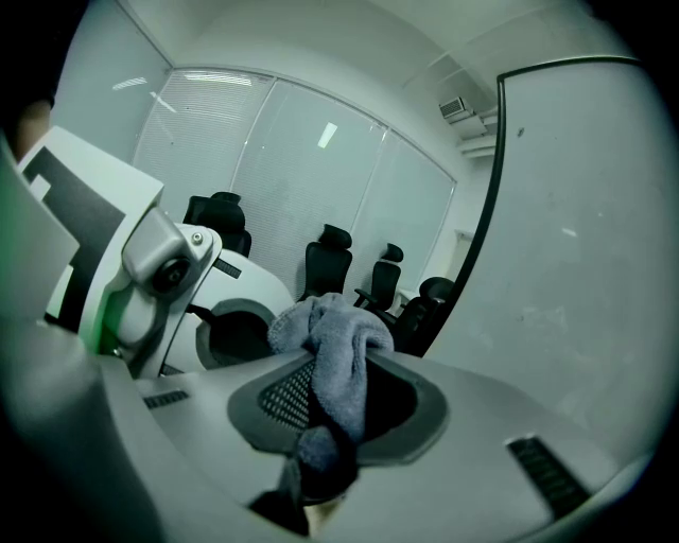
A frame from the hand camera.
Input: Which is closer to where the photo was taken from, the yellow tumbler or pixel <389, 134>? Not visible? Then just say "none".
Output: none
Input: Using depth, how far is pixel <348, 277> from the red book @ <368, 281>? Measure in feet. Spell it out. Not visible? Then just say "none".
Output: none
